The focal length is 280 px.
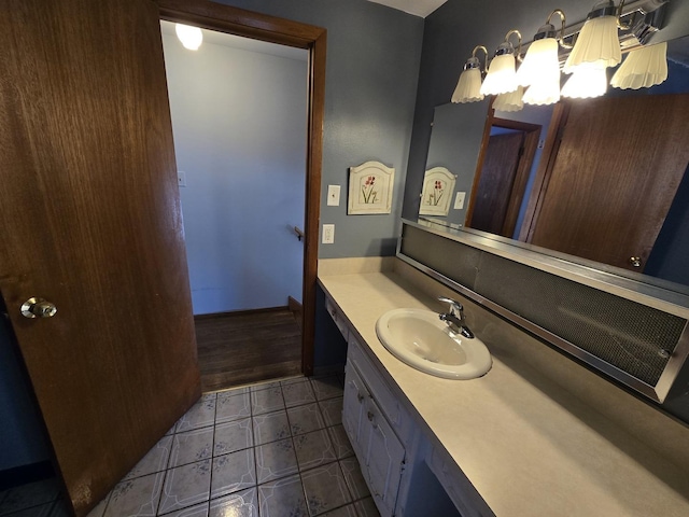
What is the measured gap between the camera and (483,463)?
61cm

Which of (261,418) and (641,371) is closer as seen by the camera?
(641,371)

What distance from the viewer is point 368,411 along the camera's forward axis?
110 cm

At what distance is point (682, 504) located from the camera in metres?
0.57

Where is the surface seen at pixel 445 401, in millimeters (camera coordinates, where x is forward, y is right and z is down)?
(771, 278, 394)

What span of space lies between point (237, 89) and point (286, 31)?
1.09 meters

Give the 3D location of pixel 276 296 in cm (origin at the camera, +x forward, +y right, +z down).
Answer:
(276, -68, 38)

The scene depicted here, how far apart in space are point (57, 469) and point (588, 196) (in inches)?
78.3

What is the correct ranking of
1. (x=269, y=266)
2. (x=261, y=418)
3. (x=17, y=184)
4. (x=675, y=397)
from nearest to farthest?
(x=675, y=397), (x=17, y=184), (x=261, y=418), (x=269, y=266)

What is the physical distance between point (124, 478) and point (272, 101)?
2.50 metres

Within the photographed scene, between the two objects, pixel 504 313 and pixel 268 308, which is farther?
pixel 268 308

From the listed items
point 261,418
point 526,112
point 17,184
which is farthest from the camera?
point 261,418

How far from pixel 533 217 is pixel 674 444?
690 mm

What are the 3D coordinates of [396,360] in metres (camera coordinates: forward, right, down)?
(0.93, 0.17, 0.34)

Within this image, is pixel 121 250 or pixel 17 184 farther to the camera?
pixel 121 250

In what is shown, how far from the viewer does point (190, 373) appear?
1.57m

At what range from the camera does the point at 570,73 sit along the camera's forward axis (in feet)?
2.95

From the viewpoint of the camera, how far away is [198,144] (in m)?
2.15

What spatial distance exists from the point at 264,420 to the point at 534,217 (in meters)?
1.66

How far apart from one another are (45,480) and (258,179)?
210 centimetres

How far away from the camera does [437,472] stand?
0.73 metres

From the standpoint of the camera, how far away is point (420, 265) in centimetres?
148

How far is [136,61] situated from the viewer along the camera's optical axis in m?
1.05
